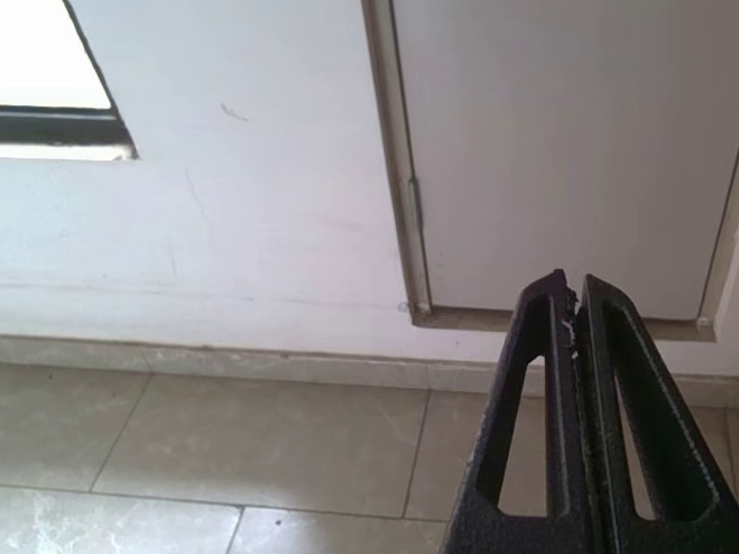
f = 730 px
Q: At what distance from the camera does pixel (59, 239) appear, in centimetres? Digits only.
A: 141
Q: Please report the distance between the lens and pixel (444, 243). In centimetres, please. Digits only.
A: 125
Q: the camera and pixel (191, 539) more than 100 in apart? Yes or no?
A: No
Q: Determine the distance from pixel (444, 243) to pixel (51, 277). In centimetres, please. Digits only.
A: 75
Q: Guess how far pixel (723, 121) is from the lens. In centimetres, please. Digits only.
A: 98
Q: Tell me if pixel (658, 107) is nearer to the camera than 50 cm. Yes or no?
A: No
